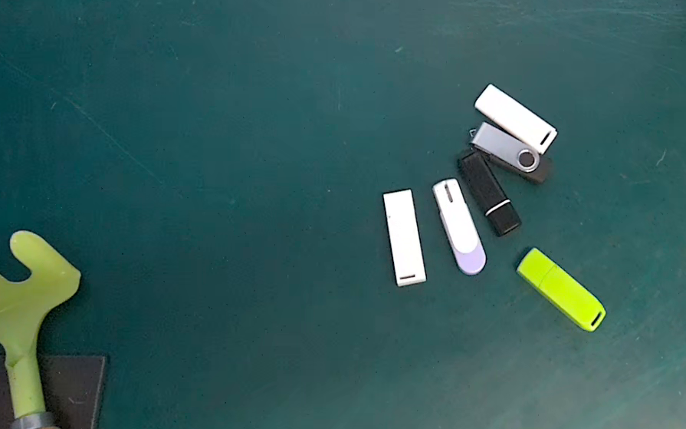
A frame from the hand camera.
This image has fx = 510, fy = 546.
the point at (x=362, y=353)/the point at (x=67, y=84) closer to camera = point at (x=362, y=353)
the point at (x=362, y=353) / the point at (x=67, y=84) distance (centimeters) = 25.6
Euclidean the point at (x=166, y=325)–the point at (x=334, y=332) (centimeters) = 9.7
